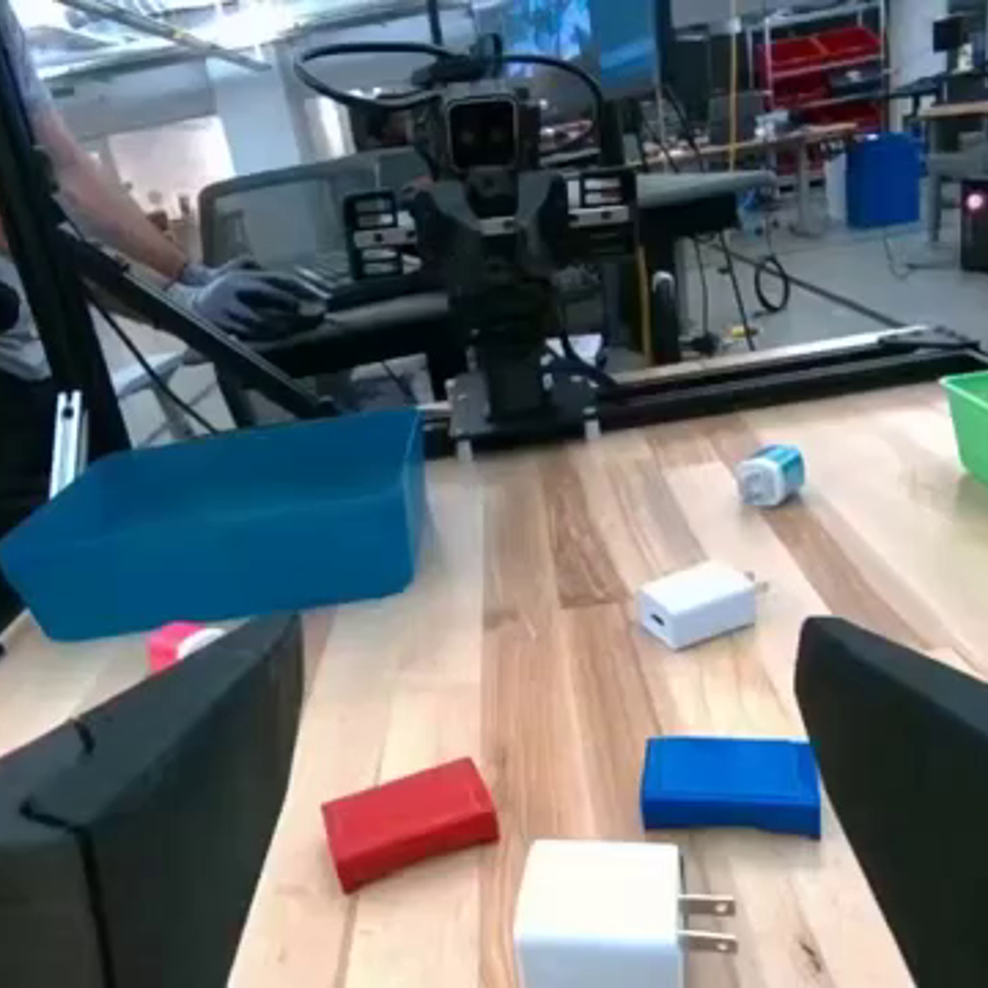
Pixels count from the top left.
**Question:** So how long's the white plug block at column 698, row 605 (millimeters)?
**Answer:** Along its longest axis, the white plug block at column 698, row 605 measures 57 mm.

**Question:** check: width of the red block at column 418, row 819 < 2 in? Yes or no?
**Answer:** Yes.

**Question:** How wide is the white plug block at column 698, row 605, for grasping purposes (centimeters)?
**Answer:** The white plug block at column 698, row 605 is roughly 3.4 cm across.

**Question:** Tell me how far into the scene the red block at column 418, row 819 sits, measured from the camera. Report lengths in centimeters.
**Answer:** The red block at column 418, row 819 sits 32.9 cm from the camera.

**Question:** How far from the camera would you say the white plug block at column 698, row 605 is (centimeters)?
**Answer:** The white plug block at column 698, row 605 lies at roughly 42.8 cm from the camera.

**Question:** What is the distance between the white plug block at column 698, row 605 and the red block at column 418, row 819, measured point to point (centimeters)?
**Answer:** A straight line from the white plug block at column 698, row 605 to the red block at column 418, row 819 would be 17.6 cm long.

